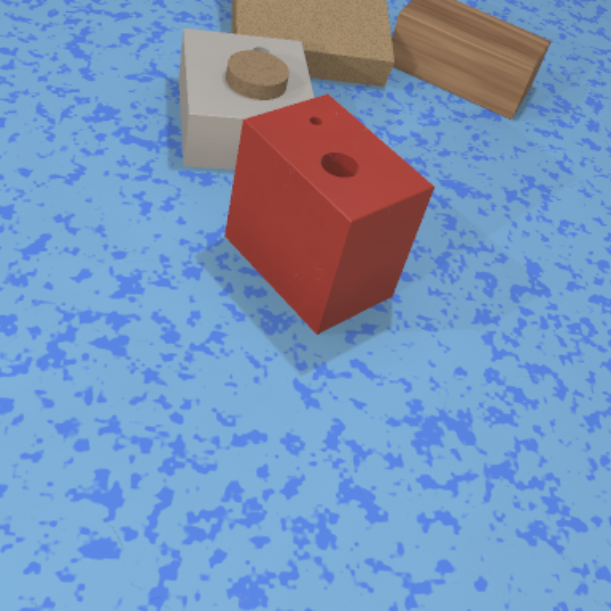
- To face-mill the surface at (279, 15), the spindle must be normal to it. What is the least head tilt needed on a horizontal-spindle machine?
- 76 deg.
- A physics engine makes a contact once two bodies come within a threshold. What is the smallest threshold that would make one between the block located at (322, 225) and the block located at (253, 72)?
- 1.1 inches.
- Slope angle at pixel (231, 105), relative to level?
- 0 deg.
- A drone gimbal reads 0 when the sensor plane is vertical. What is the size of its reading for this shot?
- 47 deg.
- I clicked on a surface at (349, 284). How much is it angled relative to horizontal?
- 90 deg.
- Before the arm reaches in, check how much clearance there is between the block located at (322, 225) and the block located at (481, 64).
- 6.7 inches.
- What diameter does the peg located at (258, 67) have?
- 1.3 inches.
